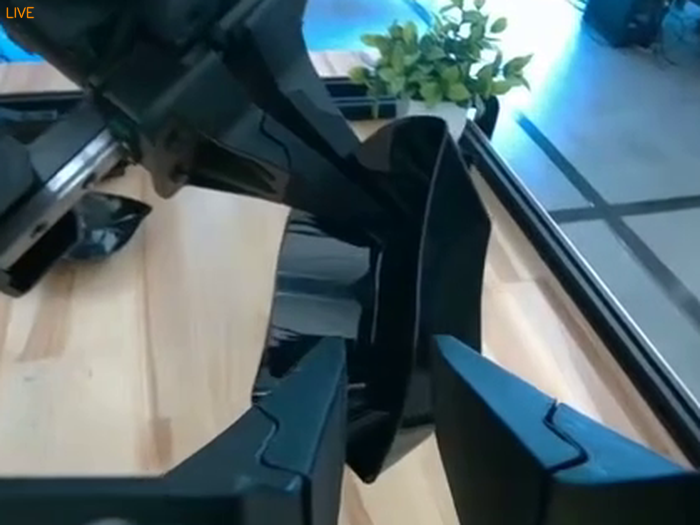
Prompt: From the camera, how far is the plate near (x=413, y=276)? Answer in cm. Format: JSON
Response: {"estimate_cm": 14.4}

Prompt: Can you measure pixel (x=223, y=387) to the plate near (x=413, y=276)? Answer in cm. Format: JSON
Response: {"estimate_cm": 27.2}

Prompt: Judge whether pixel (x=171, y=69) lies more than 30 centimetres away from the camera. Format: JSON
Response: {"estimate": false}

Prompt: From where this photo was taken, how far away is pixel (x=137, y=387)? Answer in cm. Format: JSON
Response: {"estimate_cm": 37.4}

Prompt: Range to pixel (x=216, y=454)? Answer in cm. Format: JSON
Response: {"estimate_cm": 6.2}

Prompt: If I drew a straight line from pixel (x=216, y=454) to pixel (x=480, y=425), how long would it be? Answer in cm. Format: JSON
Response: {"estimate_cm": 3.9}

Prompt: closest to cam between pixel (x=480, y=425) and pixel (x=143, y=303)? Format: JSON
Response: {"estimate": "pixel (x=480, y=425)"}

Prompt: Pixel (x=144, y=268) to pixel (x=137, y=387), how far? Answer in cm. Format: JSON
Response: {"estimate_cm": 11.6}

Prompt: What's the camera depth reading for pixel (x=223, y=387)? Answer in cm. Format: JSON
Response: {"estimate_cm": 38.0}

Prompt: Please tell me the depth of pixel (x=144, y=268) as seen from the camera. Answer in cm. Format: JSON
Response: {"estimate_cm": 45.4}

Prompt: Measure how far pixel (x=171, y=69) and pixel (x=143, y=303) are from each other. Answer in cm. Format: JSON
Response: {"estimate_cm": 30.6}

